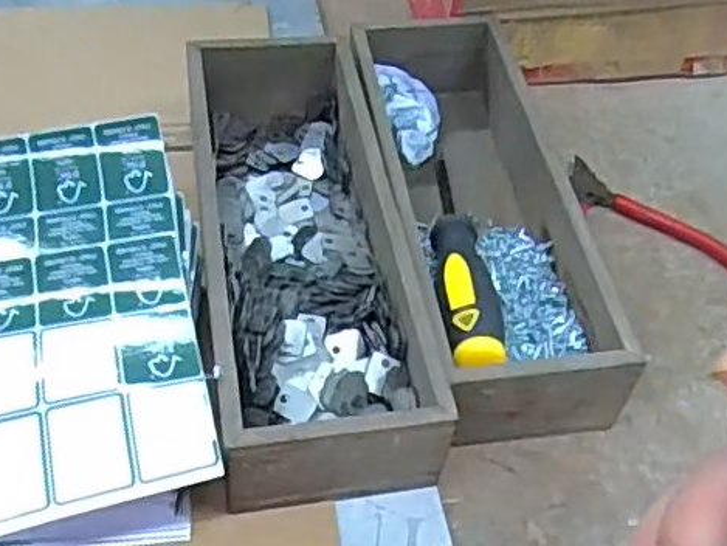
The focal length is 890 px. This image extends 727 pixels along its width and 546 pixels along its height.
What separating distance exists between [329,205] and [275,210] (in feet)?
0.11

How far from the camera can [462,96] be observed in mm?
615

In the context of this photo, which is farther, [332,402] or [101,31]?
[101,31]

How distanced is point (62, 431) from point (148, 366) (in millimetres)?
45

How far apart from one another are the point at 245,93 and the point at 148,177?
0.13 metres

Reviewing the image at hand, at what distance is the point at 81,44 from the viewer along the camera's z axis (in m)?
0.63

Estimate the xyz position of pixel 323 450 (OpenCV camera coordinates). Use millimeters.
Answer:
(-17, 76, 380)

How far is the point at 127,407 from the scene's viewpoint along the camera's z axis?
0.37 metres

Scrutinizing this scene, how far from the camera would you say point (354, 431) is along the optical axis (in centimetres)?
37.7

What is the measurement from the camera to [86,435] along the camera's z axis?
0.36 meters

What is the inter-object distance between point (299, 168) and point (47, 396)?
0.23 meters

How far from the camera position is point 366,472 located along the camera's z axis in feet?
1.29

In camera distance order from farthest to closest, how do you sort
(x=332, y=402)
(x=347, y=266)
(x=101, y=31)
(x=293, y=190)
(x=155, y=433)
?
(x=101, y=31) > (x=293, y=190) > (x=347, y=266) > (x=332, y=402) > (x=155, y=433)

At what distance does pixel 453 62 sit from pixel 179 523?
0.36 m

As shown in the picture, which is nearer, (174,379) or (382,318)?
(174,379)

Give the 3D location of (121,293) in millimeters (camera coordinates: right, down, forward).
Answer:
(-115, 10, 418)

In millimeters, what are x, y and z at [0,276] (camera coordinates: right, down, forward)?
(-173, 2, 417)

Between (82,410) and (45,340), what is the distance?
45mm

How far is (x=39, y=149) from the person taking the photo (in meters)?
0.46

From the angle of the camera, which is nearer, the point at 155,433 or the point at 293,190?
the point at 155,433

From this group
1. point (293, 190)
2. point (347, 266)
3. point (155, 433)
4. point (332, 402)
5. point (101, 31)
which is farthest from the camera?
point (101, 31)

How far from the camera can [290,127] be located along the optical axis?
22.77 inches

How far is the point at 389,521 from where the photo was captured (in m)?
0.42
